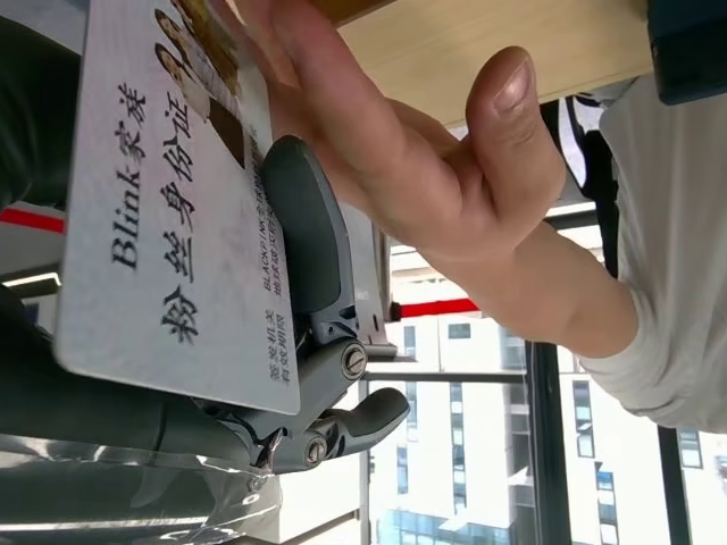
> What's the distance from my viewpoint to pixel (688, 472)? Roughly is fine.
That's 2.9 m.
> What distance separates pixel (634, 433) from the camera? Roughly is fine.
It's roughly 3.0 m from the lens.
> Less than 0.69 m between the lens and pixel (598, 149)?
nope
